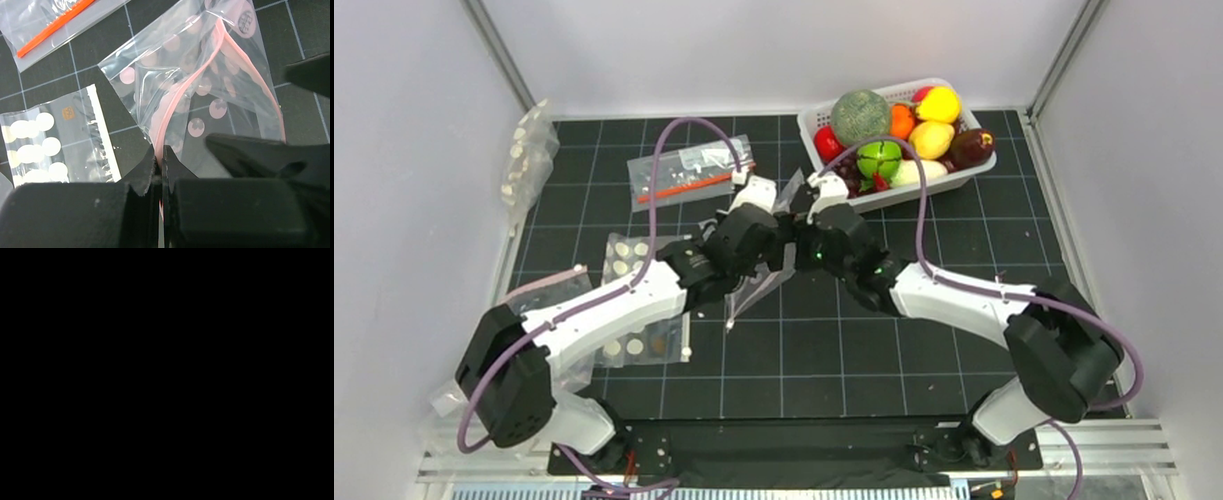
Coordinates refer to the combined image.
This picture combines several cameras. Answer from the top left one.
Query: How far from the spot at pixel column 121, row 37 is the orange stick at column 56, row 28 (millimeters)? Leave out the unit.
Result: 112
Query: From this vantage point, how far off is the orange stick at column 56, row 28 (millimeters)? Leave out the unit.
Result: 320
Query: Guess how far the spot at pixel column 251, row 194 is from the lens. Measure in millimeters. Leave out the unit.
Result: 33
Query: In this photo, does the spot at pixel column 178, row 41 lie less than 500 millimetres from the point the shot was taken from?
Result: Yes.
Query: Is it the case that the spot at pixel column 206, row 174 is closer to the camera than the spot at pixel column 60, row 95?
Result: Yes.
